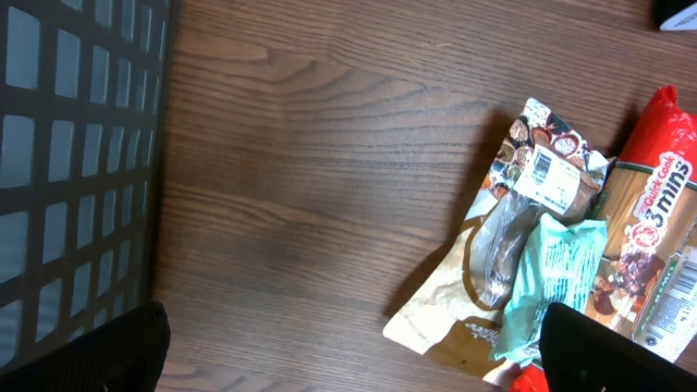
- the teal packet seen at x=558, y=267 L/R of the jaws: right
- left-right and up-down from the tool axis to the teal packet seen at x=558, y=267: 15.6 cm right, then 9.1 cm down
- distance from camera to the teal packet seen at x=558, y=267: 26.3 cm
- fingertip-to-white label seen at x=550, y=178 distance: 23.8 cm
